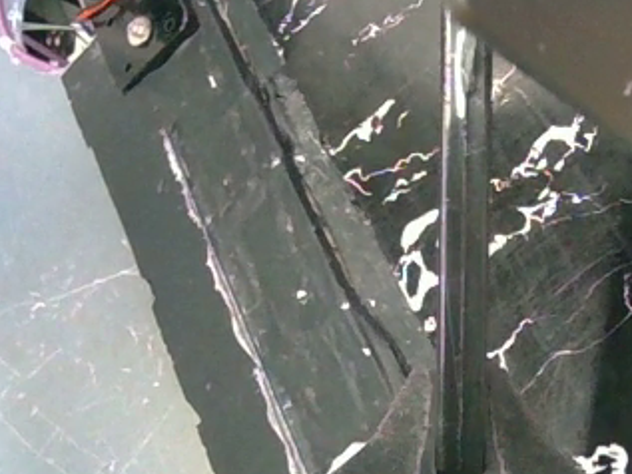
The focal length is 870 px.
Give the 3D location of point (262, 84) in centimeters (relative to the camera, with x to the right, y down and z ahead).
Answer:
(-2.8, -8.6, 50.7)

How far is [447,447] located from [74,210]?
1.696 ft

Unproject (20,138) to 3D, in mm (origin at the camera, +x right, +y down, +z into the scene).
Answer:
(-198, -67, 642)

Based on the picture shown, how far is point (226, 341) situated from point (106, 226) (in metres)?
0.130

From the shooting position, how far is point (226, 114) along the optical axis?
20.54 inches

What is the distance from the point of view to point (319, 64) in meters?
0.479

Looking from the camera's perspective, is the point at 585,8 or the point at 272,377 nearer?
the point at 585,8

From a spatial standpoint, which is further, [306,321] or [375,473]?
[306,321]

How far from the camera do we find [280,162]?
0.489 meters

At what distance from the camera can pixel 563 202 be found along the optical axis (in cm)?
37.5

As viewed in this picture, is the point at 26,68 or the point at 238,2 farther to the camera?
the point at 26,68

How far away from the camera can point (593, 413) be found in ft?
1.150

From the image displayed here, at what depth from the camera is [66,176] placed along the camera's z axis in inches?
23.77

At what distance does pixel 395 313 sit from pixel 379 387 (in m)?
0.037

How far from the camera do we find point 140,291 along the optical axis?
540 mm

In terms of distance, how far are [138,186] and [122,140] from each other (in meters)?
0.036

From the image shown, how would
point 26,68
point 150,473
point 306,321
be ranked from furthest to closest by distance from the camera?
point 26,68 > point 150,473 > point 306,321

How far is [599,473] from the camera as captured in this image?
13.57 inches

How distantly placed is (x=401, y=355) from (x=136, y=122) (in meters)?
0.246

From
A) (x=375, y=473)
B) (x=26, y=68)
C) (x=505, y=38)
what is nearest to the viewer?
(x=505, y=38)

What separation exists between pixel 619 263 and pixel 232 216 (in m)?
0.231

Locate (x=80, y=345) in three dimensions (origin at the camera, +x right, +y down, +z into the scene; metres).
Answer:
(-0.142, 0.068, 0.567)

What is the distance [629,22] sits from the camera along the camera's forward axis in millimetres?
58
